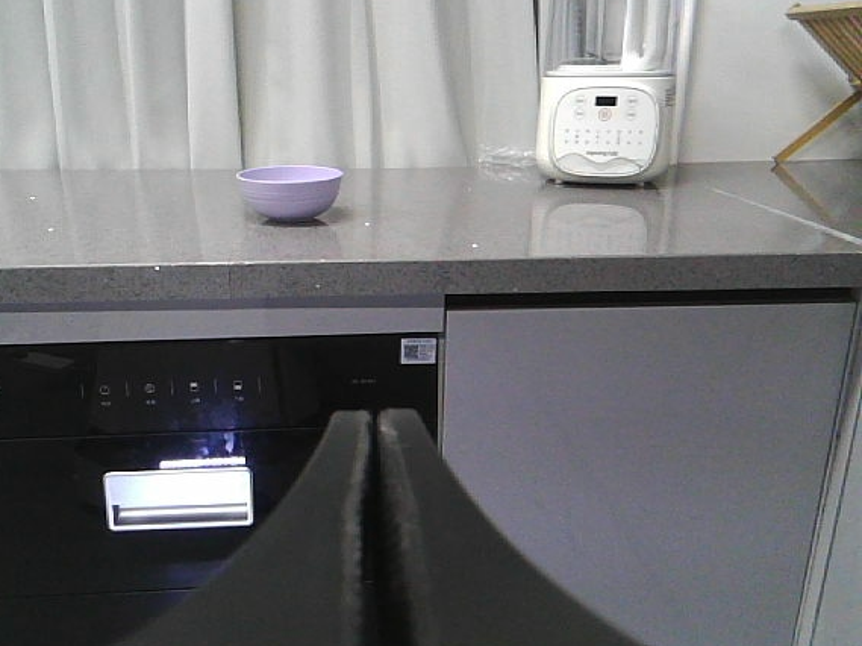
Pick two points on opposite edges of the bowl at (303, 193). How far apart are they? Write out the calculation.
Physical span ~ 11.7 cm
Endpoints: (241, 193), (337, 193)
Apparent span = 337 - 241 = 96 px
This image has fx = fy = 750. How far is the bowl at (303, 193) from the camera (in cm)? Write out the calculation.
Depth = focal length * physical span / apparent span = 750 * 11.7 / 96 = 91.4 cm
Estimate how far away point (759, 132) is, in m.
1.415
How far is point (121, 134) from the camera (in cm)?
136.7
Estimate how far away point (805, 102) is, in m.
1.400
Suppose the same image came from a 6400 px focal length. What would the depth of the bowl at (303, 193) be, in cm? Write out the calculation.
Depth = focal length * physical span / apparent span = 6400 * 11.7 / 96 = 780.0 cm
